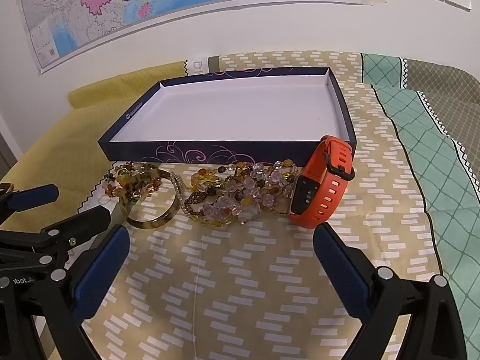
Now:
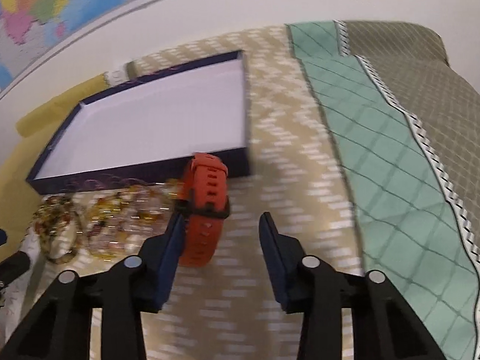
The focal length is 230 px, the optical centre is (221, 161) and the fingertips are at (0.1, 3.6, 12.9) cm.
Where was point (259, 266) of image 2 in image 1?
[367, 234]
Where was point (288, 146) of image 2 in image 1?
[373, 151]
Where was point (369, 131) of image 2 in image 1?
[429, 149]
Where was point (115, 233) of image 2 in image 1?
[232, 200]
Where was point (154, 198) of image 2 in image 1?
[272, 172]
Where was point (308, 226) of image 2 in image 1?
[397, 208]
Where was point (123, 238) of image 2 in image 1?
[243, 204]
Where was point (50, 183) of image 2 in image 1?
[128, 149]
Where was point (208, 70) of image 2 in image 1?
[296, 78]
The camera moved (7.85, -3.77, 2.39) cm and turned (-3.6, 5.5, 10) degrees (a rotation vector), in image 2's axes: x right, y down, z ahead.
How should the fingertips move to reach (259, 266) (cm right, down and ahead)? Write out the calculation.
Match in image 1: (367, 234)
Lens distortion: too large to triangulate
Depth by eye ≈ 13.0 cm
Right of the camera ≈ 2.4 cm
Down from the camera ≈ 6.5 cm
From the fingertips = (right, down, depth) - fingertips = (2.4, 6.5, 13.0) - (0.1, 3.6, 12.9) = (2.3, 2.9, 0.1) cm
Between the fingers? no
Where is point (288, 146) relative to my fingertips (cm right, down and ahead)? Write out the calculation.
Match in image 1: (373, 151)
Lens distortion: too large to triangulate
Depth by eye ≈ 19.1 cm
Right of the camera ≈ 5.8 cm
Down from the camera ≈ -1.2 cm
From the fingertips = (right, down, depth) - fingertips = (5.8, -1.2, 19.1) - (0.1, 3.6, 12.9) = (5.7, -4.8, 6.2) cm
Between the fingers? no
